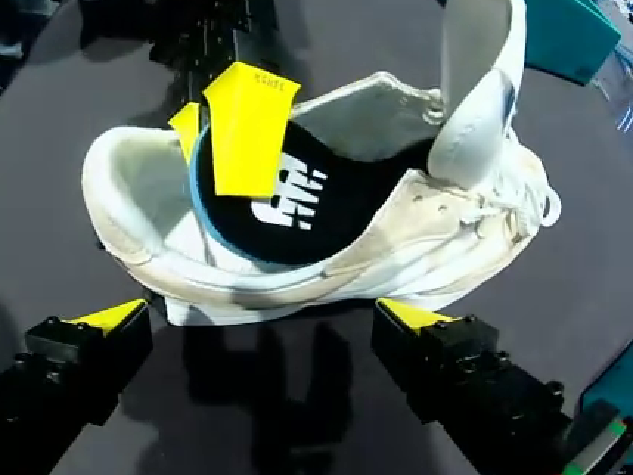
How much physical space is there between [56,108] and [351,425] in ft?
1.196

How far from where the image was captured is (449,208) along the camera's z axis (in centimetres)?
10.7

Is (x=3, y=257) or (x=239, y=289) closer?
(x=239, y=289)

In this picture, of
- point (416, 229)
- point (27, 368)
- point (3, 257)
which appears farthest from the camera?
point (3, 257)

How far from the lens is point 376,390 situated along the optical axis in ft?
0.592

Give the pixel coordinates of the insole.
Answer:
(292, 208)

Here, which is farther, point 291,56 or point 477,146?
point 291,56

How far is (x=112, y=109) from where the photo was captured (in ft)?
0.701

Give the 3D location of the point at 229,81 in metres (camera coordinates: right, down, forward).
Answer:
(-0.025, -0.045, 0.081)

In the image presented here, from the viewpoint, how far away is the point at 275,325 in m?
0.184

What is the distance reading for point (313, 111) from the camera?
0.397 ft

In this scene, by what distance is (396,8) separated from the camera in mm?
322

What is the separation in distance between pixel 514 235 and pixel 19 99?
0.467 meters

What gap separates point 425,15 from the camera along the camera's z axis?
328 mm

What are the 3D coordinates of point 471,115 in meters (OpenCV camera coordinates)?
(0.041, -0.029, 0.069)

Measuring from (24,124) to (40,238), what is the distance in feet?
0.462

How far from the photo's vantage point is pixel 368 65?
10.59 inches

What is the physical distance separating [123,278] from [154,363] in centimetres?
6.0
